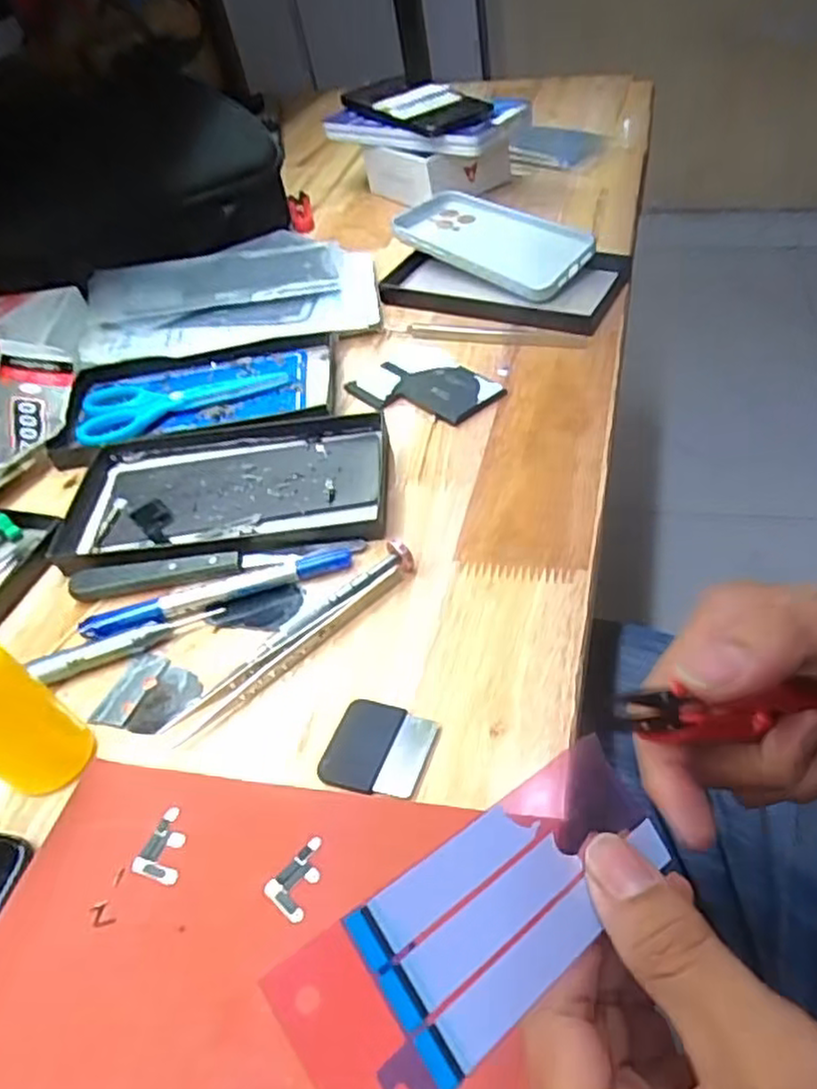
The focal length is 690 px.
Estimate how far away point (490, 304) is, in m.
0.536
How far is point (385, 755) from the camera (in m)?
0.288
